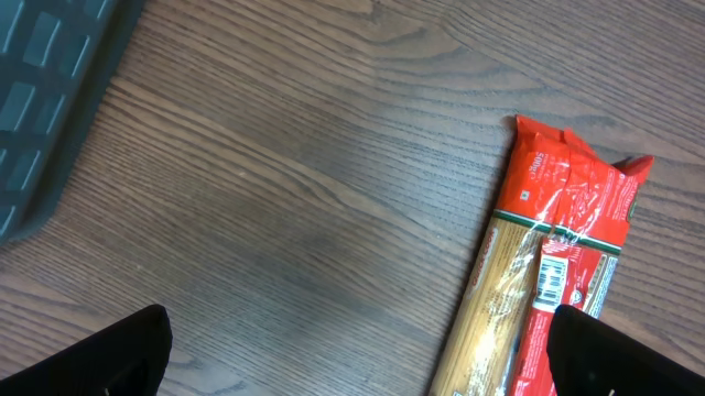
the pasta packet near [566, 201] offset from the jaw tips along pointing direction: 12.2 centimetres
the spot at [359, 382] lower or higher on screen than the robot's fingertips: lower
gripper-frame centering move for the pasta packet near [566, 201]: right by 12.9 centimetres; down by 2.4 centimetres
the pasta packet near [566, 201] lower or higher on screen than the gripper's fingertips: higher
